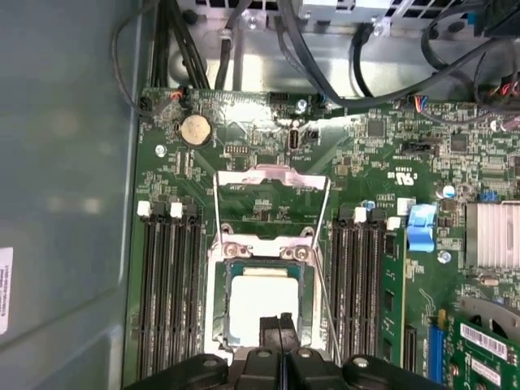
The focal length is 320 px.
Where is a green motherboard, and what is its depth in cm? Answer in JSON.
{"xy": [295, 188], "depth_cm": 21.6}
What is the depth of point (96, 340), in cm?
18.1
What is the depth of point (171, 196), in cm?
21.6
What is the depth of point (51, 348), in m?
0.138
